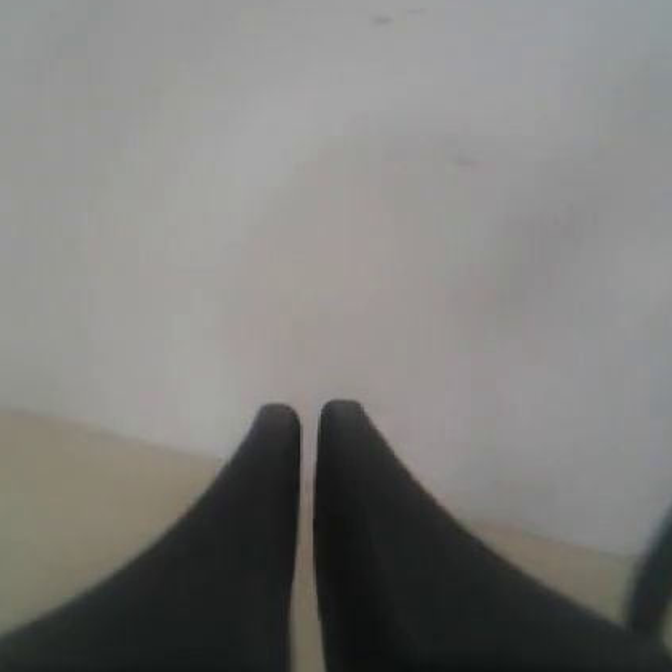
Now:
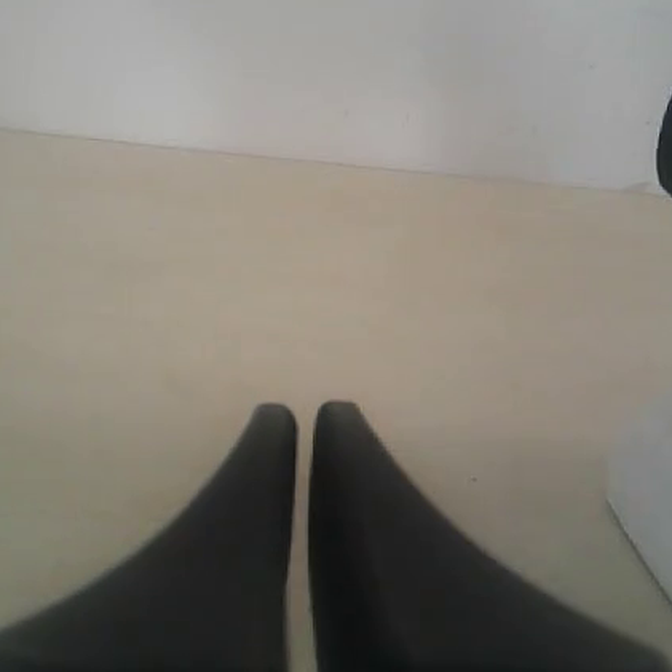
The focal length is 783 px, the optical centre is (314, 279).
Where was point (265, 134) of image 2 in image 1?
hidden
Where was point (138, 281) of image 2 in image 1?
hidden
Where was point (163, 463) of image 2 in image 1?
out of view
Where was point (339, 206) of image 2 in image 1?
hidden
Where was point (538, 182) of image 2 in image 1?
[541, 542]
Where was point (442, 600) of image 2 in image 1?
on the gripper
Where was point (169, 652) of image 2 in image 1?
on the gripper
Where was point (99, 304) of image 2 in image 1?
hidden
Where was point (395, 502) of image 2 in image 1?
on the gripper
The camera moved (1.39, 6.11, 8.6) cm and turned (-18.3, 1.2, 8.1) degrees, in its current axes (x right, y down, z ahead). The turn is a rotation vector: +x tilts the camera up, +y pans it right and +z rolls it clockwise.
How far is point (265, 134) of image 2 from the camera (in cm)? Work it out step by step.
Match in image 1: hidden, so can't triangulate
Estimated depth ~ 70.2 cm
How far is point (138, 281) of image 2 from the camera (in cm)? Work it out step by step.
Match in image 1: hidden, so can't triangulate
Estimated depth ~ 51.6 cm
